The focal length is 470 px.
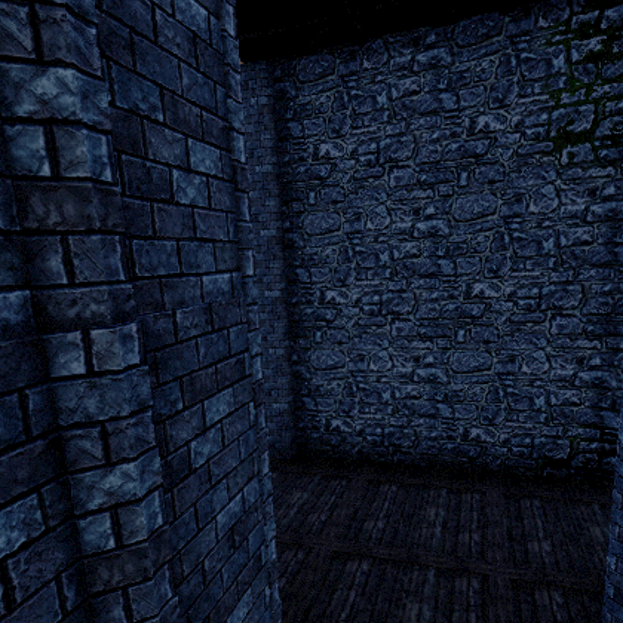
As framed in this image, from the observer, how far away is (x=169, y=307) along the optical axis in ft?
8.25

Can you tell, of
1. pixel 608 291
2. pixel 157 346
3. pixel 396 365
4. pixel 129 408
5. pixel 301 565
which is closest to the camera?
pixel 129 408

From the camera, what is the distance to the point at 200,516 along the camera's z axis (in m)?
2.68

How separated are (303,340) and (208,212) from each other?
31.7 ft

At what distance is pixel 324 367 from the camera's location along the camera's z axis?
1235 cm

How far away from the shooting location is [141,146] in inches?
93.4

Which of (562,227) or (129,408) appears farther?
(562,227)

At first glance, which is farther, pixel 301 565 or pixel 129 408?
pixel 301 565

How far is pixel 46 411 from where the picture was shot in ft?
5.74

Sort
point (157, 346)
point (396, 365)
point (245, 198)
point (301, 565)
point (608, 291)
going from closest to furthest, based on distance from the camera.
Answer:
point (157, 346) → point (245, 198) → point (301, 565) → point (608, 291) → point (396, 365)

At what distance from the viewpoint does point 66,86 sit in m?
1.77

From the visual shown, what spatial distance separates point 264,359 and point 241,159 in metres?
9.52

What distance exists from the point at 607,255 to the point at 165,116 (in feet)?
33.3

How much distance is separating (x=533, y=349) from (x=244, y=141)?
933 centimetres

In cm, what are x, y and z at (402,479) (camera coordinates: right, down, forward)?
(218, 405, 1094)

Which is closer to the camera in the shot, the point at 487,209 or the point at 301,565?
the point at 301,565

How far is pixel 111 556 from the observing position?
6.20ft

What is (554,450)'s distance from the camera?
35.1 feet

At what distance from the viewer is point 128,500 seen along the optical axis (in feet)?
6.26

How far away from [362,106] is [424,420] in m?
7.52

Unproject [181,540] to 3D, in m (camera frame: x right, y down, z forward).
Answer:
(-0.72, 1.27, 2.49)

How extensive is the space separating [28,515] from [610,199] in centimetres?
1128

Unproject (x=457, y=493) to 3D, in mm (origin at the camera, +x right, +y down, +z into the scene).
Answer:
(3275, 4098, 10225)
